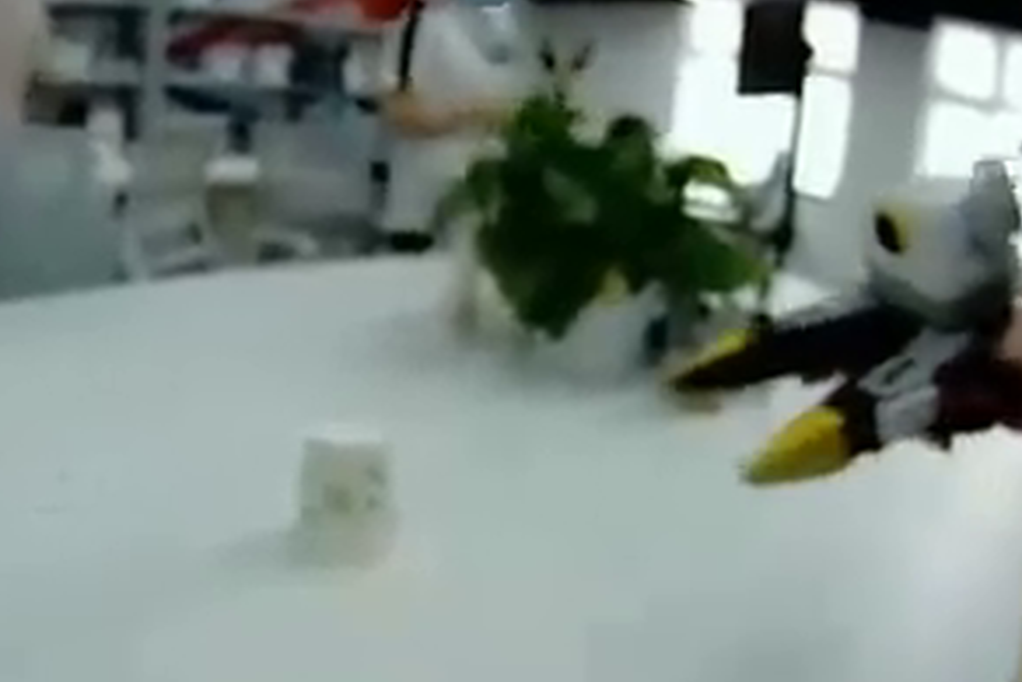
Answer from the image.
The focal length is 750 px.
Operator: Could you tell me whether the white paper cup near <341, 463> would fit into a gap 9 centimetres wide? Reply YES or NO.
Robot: YES.
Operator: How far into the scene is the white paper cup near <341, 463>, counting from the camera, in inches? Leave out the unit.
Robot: 17.7
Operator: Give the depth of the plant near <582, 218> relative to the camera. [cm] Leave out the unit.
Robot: 72.0
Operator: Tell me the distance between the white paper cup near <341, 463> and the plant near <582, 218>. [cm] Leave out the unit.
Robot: 41.4
